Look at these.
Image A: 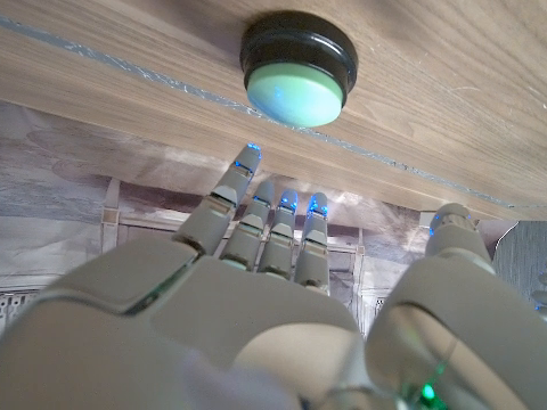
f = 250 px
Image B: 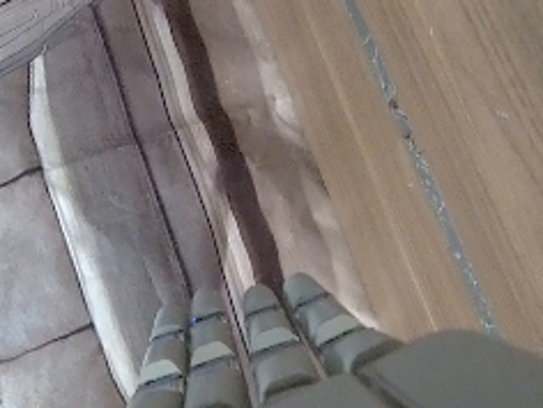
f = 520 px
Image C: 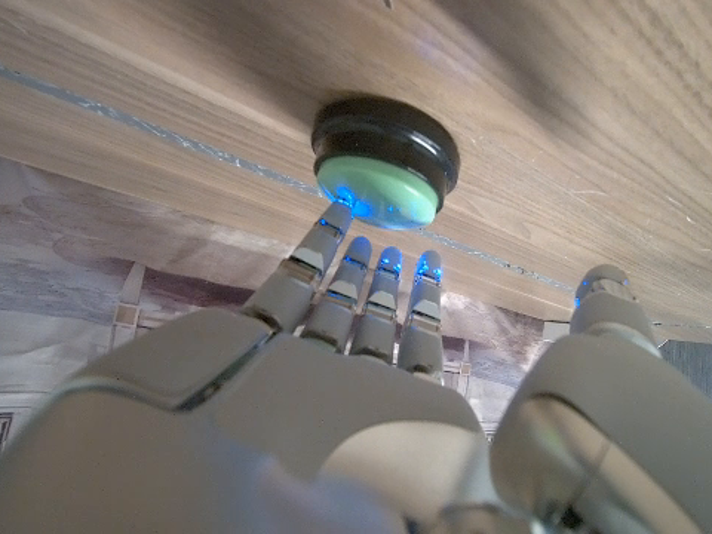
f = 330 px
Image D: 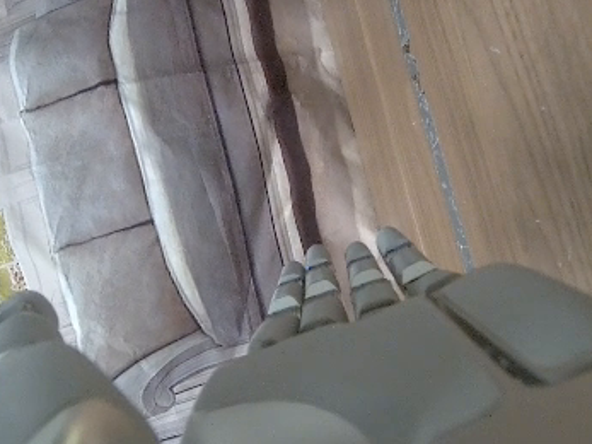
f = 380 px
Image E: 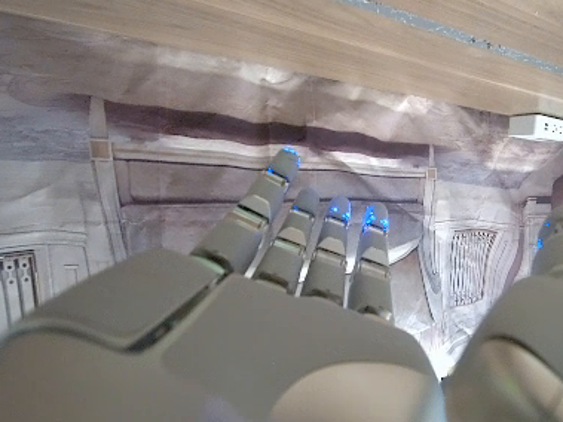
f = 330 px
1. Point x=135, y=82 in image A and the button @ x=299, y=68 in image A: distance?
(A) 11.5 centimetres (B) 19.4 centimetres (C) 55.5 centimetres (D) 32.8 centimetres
B
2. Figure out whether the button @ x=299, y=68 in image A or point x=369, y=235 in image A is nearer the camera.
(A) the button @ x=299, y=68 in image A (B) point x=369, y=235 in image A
A
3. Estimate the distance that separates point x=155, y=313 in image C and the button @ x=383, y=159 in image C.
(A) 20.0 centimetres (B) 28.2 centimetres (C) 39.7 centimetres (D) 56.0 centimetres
C
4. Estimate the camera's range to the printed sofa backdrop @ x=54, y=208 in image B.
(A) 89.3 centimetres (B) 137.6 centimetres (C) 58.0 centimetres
C
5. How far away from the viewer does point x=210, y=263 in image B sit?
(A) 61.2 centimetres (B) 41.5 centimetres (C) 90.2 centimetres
A
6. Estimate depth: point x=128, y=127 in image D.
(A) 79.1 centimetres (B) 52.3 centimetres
B
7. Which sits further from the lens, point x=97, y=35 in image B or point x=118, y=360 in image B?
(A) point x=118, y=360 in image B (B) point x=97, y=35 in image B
B
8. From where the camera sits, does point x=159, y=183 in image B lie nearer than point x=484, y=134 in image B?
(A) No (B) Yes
A
